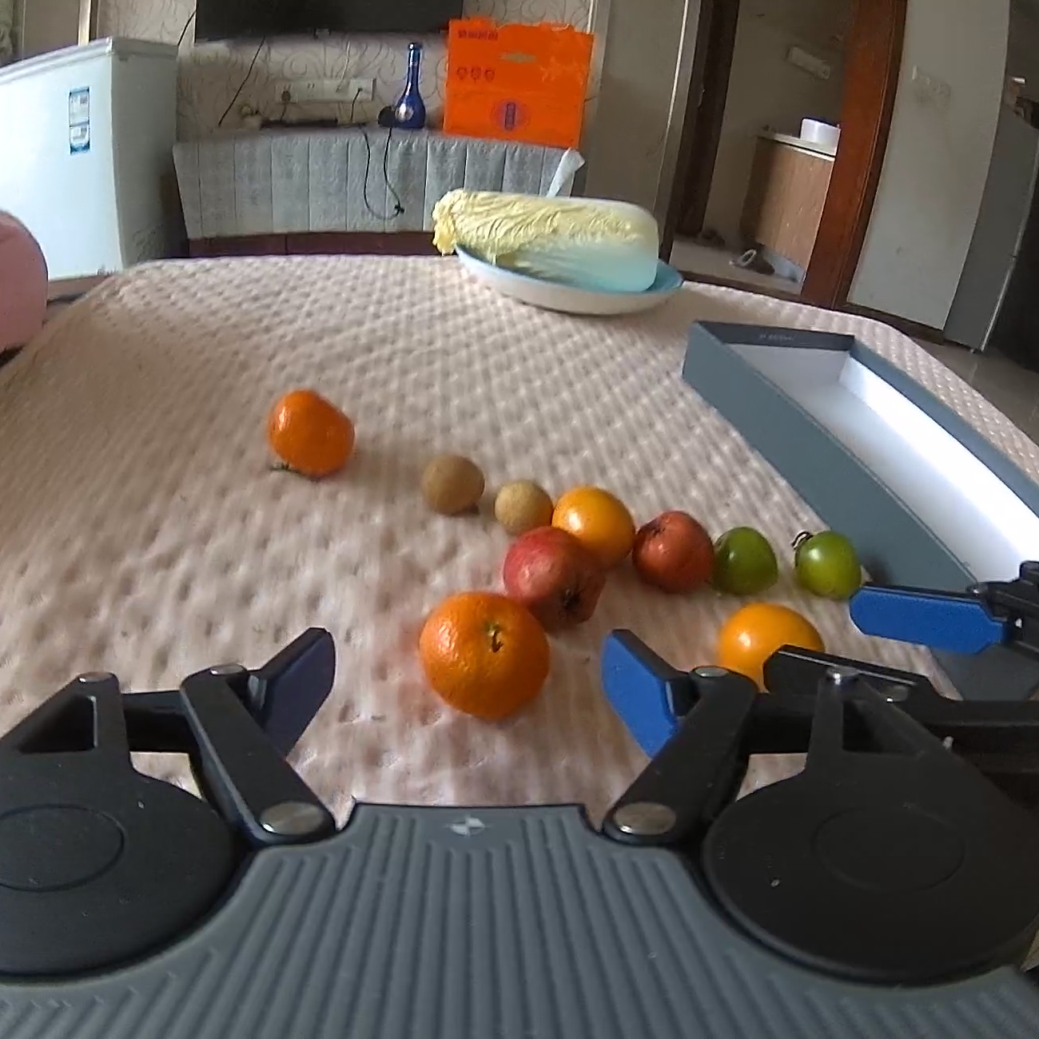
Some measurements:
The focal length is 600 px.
If this picture were rotated 90 degrees clockwise, which of the tangerine at column 482, row 647 or the cabbage would be further left? Answer: the tangerine
Someone says the tangerine at column 482, row 647 is nearer to the camera than the cabbage. Are they right? Answer: yes
